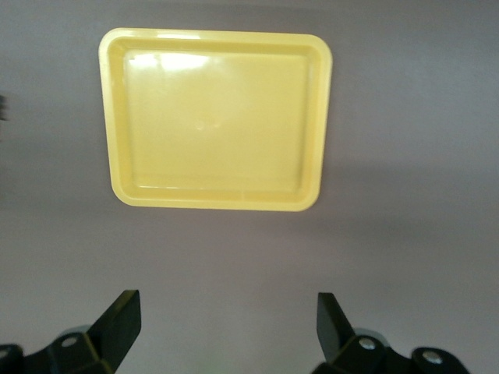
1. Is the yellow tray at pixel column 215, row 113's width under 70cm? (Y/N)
Y
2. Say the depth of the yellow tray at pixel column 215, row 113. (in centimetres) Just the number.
48
